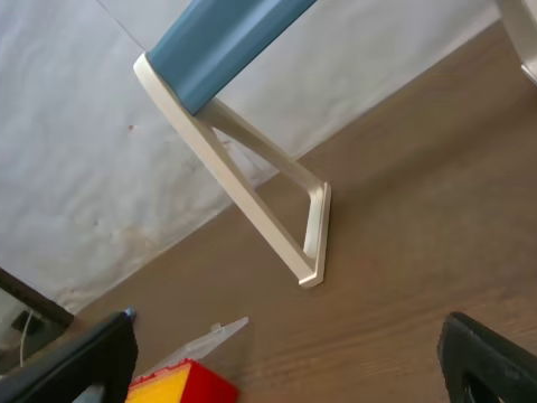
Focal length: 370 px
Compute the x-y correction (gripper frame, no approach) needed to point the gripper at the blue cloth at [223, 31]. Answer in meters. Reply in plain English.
The gripper is lined up with the blue cloth once it moves 0.059 m left and 0.055 m up.
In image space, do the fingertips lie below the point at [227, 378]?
No.
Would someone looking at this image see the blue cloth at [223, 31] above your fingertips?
Yes.
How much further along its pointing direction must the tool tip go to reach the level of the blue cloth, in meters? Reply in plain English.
For the fingertips to be even with the blue cloth, the arm must advance 0.267 m.
